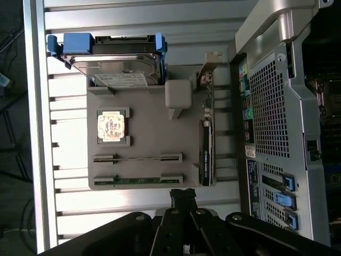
<question>Could you estimate how much farther the ram near (138,180) is from the camera than the card near (207,152) (meters)?</question>
<answer>0.056</answer>
<question>From the camera, how far is the spot at pixel (88,216) (meters)?</question>
<answer>0.360</answer>
<question>quick q: the spot at pixel (334,113) under 0.5 metres from the cam?</question>
<answer>yes</answer>
